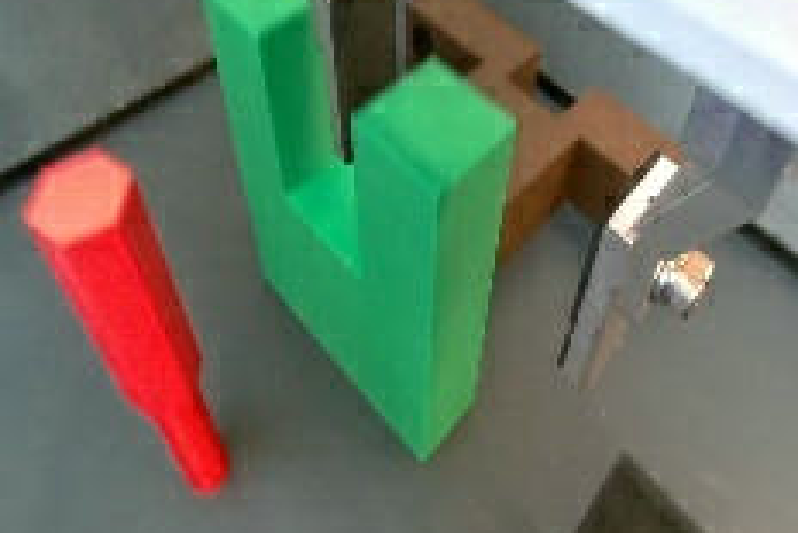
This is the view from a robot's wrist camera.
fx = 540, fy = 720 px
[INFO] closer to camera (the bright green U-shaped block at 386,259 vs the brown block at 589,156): the bright green U-shaped block
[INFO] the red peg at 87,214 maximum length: 0.099 metres
